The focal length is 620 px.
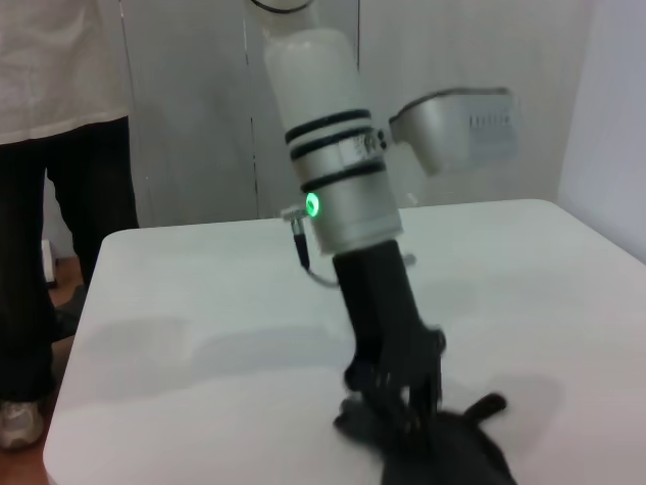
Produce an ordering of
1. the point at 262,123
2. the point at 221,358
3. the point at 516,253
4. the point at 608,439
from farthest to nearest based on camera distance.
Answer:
1. the point at 262,123
2. the point at 516,253
3. the point at 221,358
4. the point at 608,439

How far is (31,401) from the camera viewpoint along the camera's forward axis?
134.9 centimetres

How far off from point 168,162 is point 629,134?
1387 millimetres

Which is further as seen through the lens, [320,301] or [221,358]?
[320,301]

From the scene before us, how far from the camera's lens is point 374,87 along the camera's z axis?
172.7 centimetres

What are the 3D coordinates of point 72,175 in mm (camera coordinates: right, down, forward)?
(-542, -146, 1356)

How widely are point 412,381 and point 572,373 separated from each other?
188 millimetres

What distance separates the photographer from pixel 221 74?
174.1cm

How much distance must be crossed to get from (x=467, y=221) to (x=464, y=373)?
306 mm

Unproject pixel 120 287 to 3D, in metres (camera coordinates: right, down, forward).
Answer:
(-0.200, 0.045, 0.619)

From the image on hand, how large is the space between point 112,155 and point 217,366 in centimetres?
98.8

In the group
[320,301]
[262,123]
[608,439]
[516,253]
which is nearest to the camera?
[608,439]

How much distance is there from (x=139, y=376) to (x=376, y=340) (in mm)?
214

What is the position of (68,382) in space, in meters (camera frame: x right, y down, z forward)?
(-0.197, 0.109, 0.487)

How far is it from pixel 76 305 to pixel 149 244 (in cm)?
108.1

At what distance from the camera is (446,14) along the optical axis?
1305 millimetres

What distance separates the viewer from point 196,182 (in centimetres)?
187.0

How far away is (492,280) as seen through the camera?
637 millimetres

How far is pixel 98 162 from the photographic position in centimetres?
135.8

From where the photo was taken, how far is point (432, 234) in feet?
2.390

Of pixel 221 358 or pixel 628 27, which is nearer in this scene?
pixel 221 358

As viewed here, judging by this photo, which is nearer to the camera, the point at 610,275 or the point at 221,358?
the point at 221,358

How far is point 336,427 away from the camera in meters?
0.440
